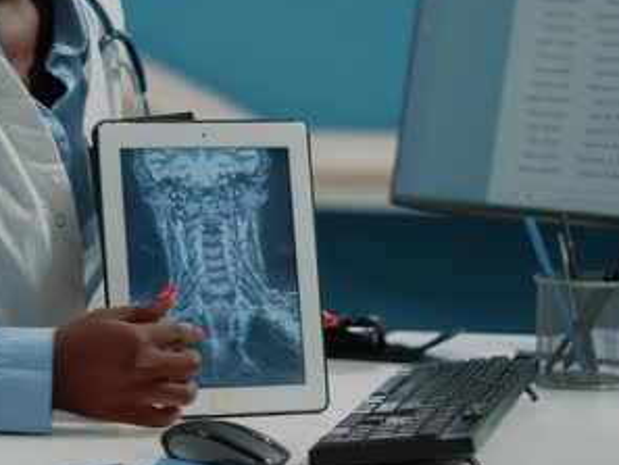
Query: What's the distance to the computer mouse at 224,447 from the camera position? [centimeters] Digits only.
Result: 188.1
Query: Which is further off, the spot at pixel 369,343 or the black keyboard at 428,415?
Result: spot at pixel 369,343
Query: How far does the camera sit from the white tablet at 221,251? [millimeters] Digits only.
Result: 2085
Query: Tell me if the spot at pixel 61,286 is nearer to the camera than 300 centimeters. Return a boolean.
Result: True
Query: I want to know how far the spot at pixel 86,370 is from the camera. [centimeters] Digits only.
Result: 198.5
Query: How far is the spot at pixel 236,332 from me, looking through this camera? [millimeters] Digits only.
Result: 2072
